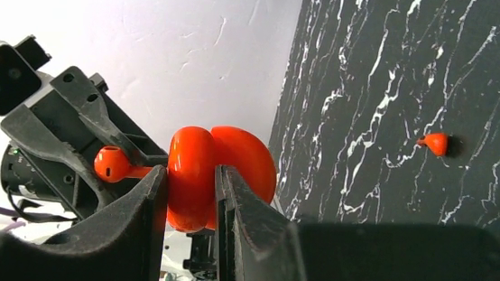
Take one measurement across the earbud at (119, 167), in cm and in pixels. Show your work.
Actual span ≈ 1.4 cm
Edge pixels: (110, 183), (127, 156)
Span in the image = √((127 - 110)² + (183 - 156)²) = 32 px
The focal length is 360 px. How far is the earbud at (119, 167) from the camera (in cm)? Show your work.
Depth = focal length · actual span / span in the image = 360 · 1.4 / 32 = 15.7 cm
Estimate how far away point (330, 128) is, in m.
0.460
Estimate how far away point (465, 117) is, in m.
0.240
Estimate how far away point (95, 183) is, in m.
0.183
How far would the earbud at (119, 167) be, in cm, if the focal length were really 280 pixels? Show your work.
Depth = focal length · actual span / span in the image = 280 · 1.4 / 32 = 12.2 cm
